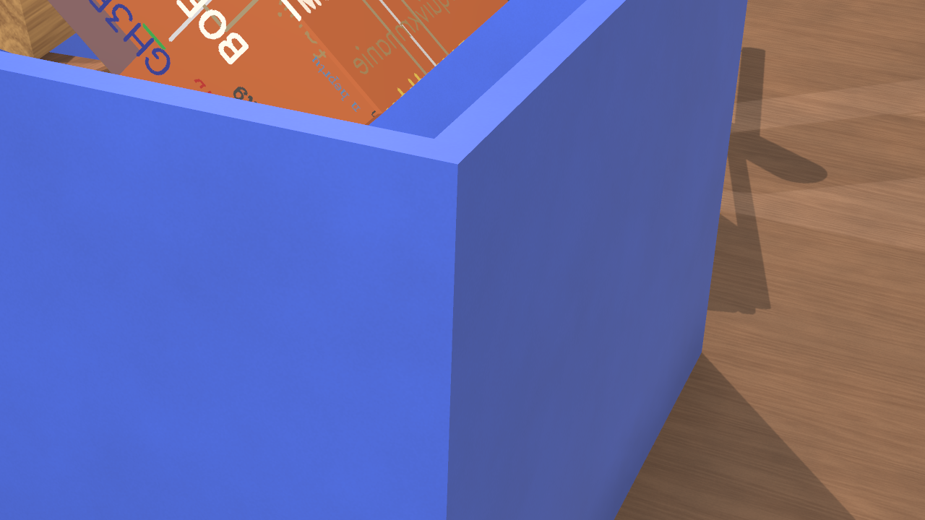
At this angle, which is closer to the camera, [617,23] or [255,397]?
[255,397]

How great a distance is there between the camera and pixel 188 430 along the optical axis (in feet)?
1.25

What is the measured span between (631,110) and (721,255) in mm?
314

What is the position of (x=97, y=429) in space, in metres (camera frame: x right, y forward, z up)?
(-0.098, 0.393, -0.046)

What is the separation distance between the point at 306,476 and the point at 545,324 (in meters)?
0.08

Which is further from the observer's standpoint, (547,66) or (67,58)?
(67,58)

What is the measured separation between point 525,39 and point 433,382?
0.30m

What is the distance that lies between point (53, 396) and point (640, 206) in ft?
0.65

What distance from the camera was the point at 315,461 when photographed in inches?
14.43

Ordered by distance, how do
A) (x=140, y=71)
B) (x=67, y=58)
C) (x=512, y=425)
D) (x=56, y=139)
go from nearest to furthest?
(x=56, y=139)
(x=512, y=425)
(x=140, y=71)
(x=67, y=58)

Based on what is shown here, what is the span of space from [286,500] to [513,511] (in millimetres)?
72

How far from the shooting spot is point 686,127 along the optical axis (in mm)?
525

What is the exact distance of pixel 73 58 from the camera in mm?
624

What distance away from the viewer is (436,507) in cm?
35.7

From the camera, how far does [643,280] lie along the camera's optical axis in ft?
1.68

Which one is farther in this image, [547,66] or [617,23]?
[617,23]

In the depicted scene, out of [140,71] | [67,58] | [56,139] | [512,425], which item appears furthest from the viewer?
[67,58]

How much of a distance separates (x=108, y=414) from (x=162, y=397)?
21mm

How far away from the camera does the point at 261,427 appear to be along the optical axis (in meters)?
0.37

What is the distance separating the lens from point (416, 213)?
1.054 feet

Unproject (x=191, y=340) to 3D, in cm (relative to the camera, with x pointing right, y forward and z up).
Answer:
(-6.8, 36.5, -2.0)

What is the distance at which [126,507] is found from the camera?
40.2 centimetres

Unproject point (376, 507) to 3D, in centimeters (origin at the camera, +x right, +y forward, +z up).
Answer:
(-2.2, 36.5, -6.2)
